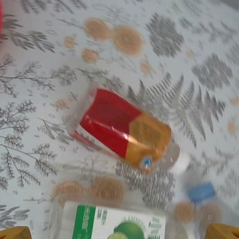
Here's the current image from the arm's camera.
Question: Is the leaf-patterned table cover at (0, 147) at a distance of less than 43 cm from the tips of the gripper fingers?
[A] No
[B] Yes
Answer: B

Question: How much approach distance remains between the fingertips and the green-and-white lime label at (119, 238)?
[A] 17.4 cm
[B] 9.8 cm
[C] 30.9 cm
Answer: B

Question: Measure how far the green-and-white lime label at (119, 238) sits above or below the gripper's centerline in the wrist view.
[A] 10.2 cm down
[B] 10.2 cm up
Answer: A

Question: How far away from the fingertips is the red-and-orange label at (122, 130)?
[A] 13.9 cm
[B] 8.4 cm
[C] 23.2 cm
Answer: A

